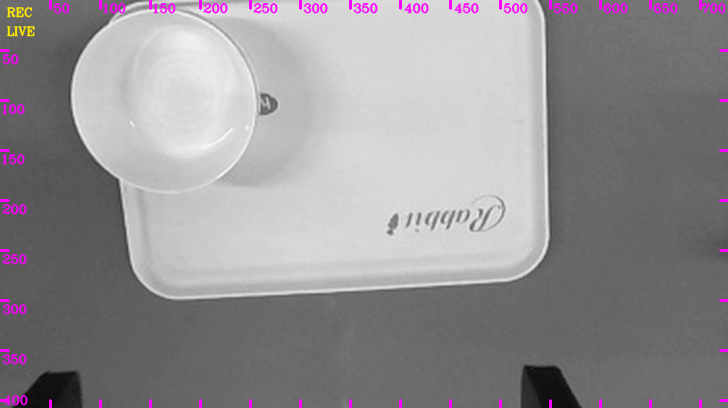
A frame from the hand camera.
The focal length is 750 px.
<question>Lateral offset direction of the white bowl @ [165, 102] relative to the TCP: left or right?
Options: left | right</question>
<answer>left</answer>
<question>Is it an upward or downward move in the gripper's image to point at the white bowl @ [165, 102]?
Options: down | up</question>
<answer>up</answer>
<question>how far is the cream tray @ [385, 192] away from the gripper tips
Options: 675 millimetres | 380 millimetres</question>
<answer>380 millimetres</answer>
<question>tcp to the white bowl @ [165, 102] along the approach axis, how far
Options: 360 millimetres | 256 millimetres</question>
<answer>360 millimetres</answer>
